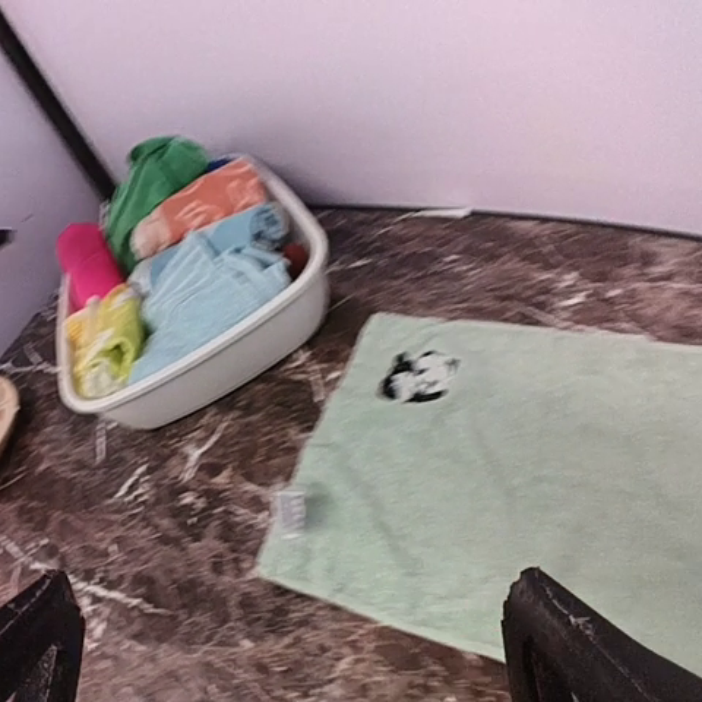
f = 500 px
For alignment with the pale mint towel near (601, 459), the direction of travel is right.
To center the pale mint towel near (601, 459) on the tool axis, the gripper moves 8 inches to the right and 4 inches down.
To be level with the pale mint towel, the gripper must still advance 6 inches.
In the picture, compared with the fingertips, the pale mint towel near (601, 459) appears higher.
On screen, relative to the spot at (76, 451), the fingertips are lower.
